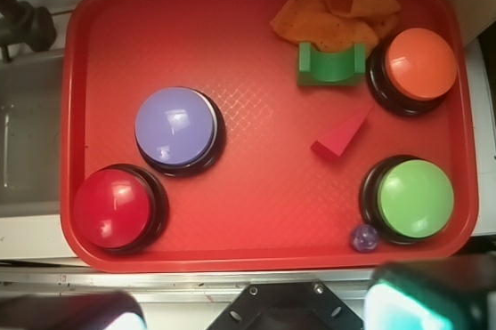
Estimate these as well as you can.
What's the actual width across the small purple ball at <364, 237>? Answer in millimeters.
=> Approximately 25 millimeters
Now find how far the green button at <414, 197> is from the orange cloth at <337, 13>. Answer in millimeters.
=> Approximately 192 millimeters
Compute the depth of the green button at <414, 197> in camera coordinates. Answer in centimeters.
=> Approximately 25.5 centimeters
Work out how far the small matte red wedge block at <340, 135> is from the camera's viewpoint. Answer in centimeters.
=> Approximately 26.5 centimeters
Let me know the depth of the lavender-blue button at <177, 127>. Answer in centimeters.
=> Approximately 26.2 centimeters
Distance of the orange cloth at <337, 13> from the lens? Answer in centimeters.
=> Approximately 27.7 centimeters
